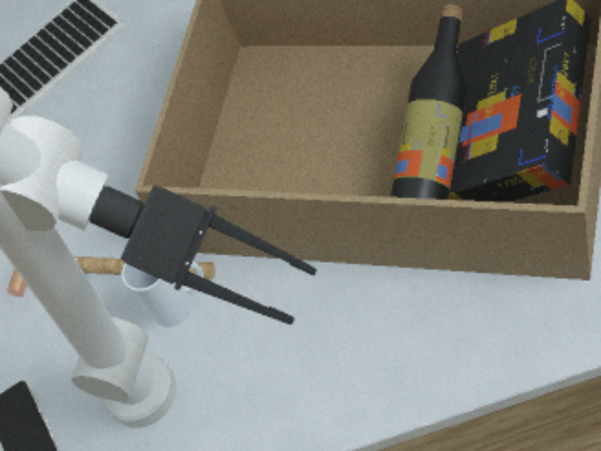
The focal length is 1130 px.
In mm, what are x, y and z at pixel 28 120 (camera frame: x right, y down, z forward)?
(-271, -105, 1115)

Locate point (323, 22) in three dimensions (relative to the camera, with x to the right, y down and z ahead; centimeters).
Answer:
(3.5, -31.6, 178.4)

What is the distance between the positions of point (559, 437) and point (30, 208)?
128.9cm

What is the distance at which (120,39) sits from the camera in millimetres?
1964

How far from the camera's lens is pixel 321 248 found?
1592 millimetres

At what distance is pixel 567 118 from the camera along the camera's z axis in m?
1.503

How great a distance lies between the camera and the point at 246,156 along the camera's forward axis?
175.7 cm

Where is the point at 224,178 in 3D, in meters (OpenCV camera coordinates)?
(-0.118, -0.072, 1.745)

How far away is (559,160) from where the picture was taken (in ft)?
4.819

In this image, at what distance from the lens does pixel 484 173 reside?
152.1 centimetres

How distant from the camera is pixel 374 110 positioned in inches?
68.53

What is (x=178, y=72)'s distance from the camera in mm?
1655

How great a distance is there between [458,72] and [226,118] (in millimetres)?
416

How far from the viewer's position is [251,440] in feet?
4.951
